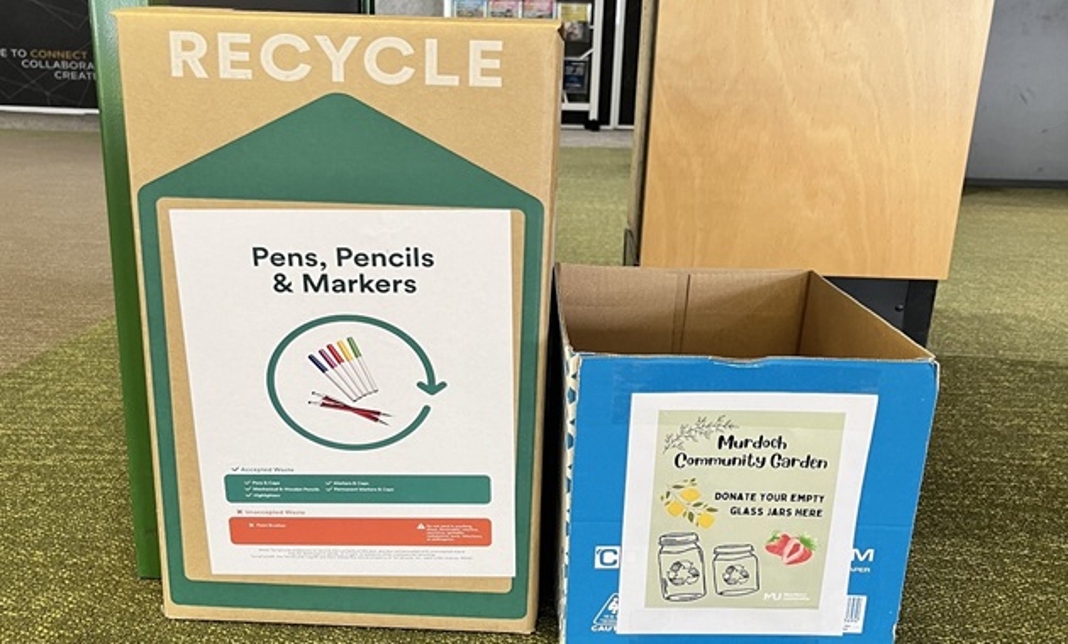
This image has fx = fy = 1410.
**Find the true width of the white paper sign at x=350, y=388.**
29.9 cm

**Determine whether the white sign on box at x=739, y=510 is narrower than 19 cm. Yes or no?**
No

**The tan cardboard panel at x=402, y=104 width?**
35.1 cm

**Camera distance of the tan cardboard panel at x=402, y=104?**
118.5 cm

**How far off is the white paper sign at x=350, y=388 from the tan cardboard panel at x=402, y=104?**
26.4 cm

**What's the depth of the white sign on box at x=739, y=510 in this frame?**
125.1 cm

